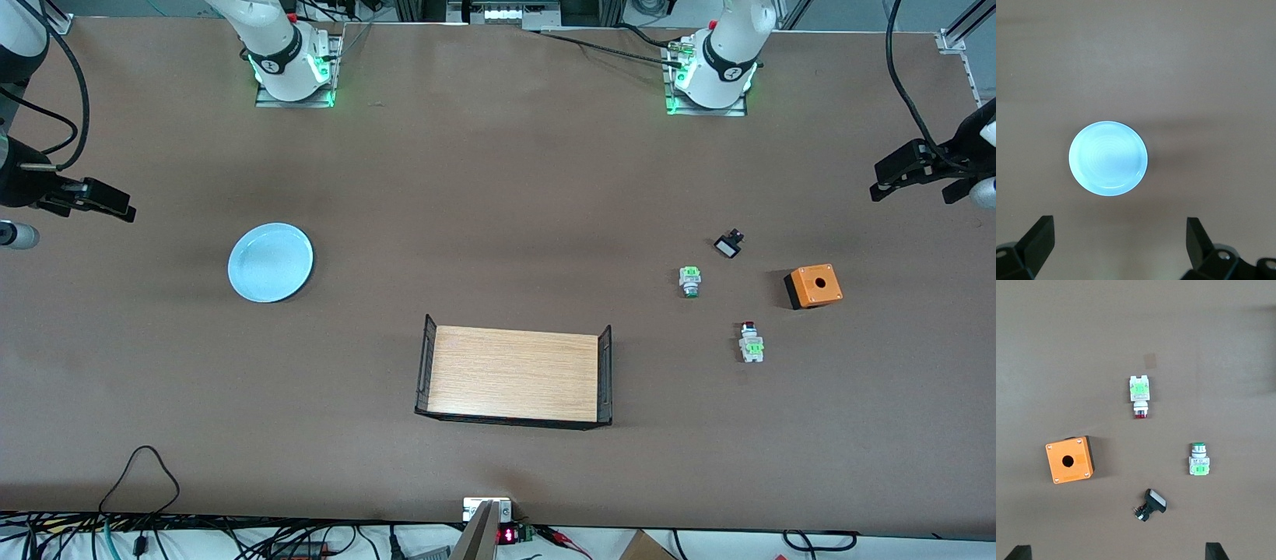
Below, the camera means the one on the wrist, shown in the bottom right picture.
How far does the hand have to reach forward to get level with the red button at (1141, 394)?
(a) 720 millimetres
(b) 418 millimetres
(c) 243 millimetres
(b)
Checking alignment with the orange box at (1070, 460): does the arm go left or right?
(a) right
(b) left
(b)
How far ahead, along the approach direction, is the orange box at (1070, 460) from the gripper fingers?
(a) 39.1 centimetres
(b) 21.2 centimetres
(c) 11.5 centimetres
(a)
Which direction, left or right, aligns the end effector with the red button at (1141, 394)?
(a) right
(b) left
(a)
